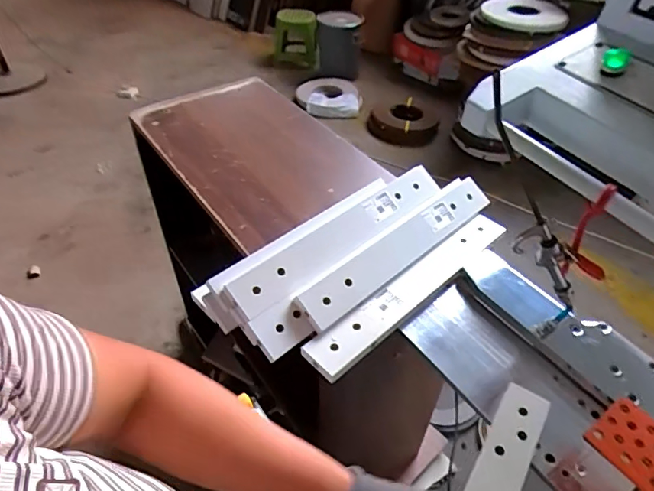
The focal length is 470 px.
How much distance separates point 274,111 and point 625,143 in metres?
0.79

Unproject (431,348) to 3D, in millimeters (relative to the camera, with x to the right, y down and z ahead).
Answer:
(144, 142, 650)

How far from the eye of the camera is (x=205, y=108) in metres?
1.18

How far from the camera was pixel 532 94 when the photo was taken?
1.918ft

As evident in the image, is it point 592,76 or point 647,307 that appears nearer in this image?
point 592,76

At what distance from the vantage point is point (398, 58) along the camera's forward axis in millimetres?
2749

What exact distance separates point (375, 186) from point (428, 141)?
1.93 m

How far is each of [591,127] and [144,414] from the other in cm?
60.8

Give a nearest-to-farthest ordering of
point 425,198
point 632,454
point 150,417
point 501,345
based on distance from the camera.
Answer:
point 150,417
point 632,454
point 501,345
point 425,198

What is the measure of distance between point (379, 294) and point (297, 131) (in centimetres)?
53.9

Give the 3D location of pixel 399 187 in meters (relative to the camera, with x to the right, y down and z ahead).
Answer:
(0.124, -0.098, 0.797)

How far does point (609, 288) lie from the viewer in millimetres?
1852

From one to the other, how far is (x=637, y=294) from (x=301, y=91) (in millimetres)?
1926

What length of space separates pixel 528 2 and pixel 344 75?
1.09m

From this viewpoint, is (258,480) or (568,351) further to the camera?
(568,351)

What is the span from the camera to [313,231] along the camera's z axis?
2.333 feet

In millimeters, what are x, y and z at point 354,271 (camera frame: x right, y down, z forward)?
(40, 39, 691)

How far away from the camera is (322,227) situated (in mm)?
715

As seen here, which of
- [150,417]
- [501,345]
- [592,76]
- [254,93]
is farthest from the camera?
[254,93]

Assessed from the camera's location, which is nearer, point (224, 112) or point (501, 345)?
point (501, 345)

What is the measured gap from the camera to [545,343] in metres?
0.67

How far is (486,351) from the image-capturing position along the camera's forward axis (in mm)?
659

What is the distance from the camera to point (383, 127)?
8.313 ft
